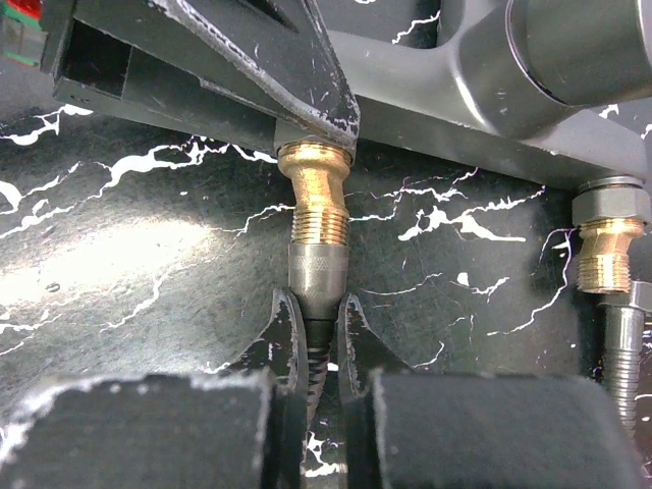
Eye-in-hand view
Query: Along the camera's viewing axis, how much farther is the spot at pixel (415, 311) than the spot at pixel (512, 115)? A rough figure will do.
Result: 4 centimetres
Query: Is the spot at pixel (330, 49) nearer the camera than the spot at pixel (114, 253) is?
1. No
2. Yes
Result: 2. Yes
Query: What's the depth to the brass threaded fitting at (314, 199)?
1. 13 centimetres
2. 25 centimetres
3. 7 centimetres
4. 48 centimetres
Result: 1. 13 centimetres
